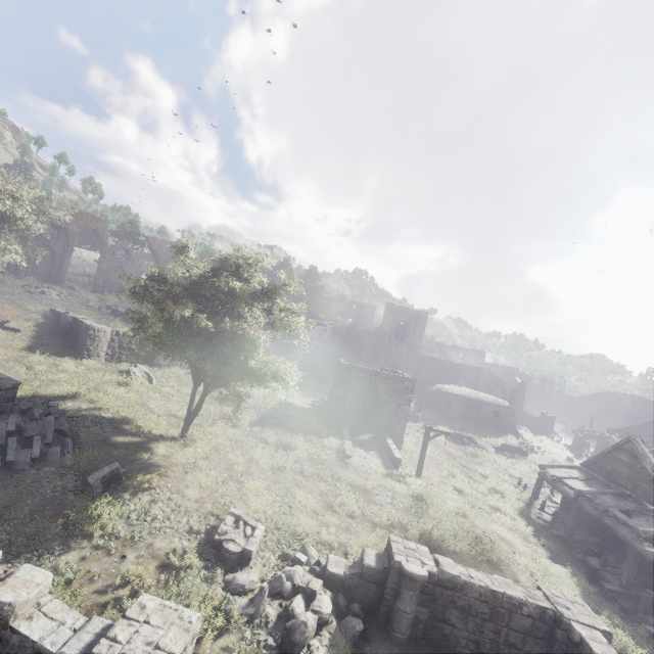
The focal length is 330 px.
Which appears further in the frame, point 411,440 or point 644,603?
point 411,440

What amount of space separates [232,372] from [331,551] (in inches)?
309

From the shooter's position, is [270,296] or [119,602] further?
[270,296]

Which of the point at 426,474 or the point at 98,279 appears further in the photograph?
the point at 98,279

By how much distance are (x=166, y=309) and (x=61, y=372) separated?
38.4 ft

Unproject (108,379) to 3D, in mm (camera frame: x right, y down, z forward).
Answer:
(-13479, 3251, 20203)

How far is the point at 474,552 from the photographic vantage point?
13703mm

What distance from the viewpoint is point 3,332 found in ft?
68.3

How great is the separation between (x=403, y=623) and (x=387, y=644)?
63 cm

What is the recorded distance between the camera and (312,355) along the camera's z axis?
4122 cm

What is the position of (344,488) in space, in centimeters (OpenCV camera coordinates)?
(86, 780, 1574)

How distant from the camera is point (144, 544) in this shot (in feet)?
31.6

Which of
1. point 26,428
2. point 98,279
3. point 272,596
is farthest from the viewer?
point 98,279

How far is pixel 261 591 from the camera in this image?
28.6ft

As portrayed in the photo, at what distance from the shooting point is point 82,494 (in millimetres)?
10734

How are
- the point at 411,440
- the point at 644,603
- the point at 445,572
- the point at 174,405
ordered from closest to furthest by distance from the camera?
the point at 445,572 < the point at 644,603 < the point at 174,405 < the point at 411,440

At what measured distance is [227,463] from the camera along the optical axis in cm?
1556

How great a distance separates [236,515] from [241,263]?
403 inches

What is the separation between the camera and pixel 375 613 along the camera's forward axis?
32.0 feet

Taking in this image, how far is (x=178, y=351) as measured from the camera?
14289 mm

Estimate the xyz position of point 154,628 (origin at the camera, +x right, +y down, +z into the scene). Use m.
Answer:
(-3.07, 5.38, 5.83)

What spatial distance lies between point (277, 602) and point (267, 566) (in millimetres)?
1395

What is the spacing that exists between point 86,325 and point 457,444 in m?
31.8
